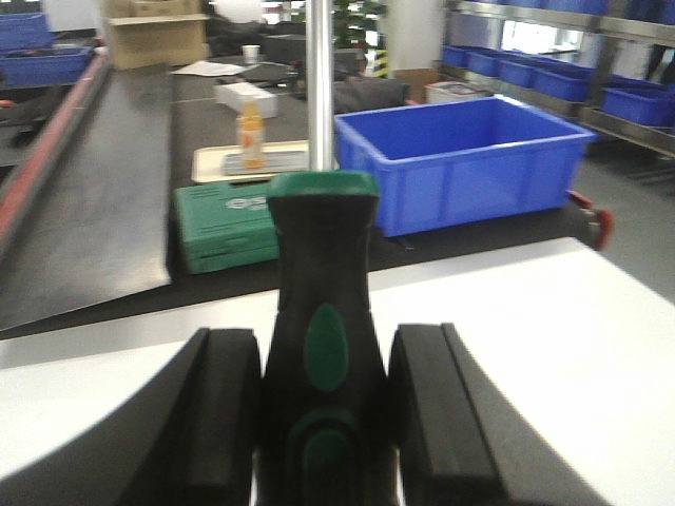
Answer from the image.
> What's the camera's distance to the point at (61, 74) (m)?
2.809 m
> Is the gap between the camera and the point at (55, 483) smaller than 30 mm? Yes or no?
no
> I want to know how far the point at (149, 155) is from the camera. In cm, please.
145.1 cm
